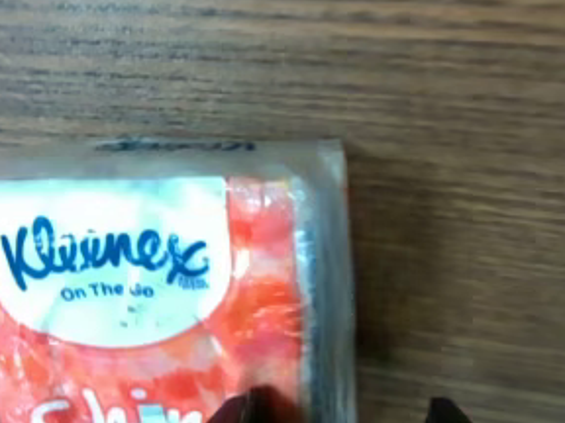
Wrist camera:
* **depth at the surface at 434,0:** 9 centimeters
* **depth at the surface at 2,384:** 10 centimeters
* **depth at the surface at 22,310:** 10 centimeters
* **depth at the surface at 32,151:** 11 centimeters
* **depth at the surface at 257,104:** 10 centimeters
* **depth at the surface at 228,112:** 10 centimeters
